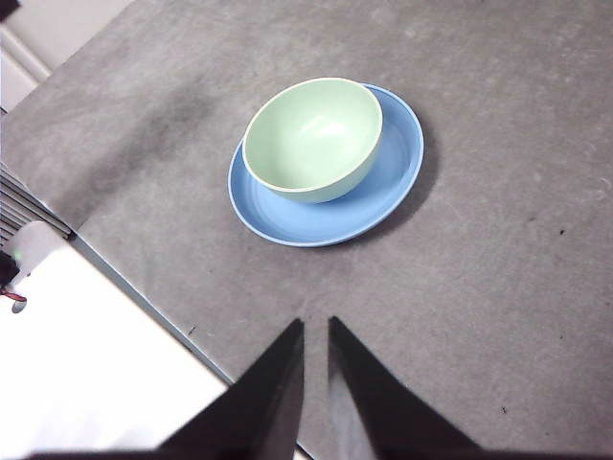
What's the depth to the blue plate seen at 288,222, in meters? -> ~0.418m.
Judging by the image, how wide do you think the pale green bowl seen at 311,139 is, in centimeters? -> ~12.9cm.
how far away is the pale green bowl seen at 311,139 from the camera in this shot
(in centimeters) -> ~45.3cm.
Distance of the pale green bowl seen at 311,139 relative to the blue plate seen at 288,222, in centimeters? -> ~9.7cm.
